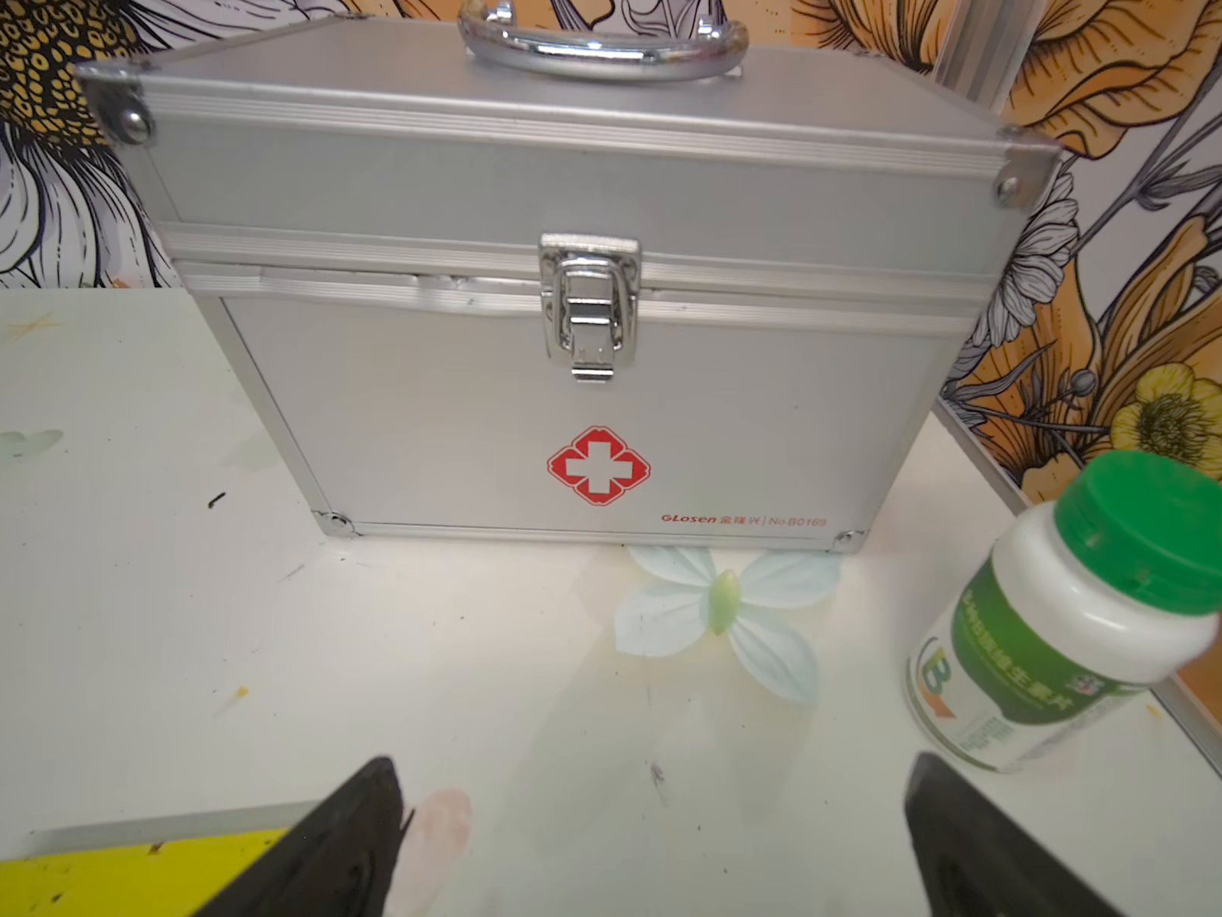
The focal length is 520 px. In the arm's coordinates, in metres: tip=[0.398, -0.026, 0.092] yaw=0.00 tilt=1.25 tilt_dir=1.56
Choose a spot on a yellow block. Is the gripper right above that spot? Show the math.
Yellow block: at (137, 882)
Where the gripper would land: (642, 877)
Offset right in the image ≈ -0.140 m
Offset up in the image ≈ -0.007 m
Image right, in the arm's axes = (cos(yaw), sin(yaw)) = (cos(0.00), sin(0.00)) = (1.000, 0.000)
Image up, in the arm's axes = (-sin(yaw), cos(yaw)) = (0.000, 1.000)
Move = offset right * image right + offset up * image up = -0.140 * (1.000, 0.000) + (-0.007) * (0.000, 1.000) = (-0.140, -0.007) m
Target = tip + move = (0.398, -0.026) + (-0.140, -0.007) = (0.258, -0.033) m
Length of the move = sqrt((-0.140)^2 + (-0.007)^2) = 0.140 m
Lined up (within 0.02 m)? 0.140 >= 0.02, so no
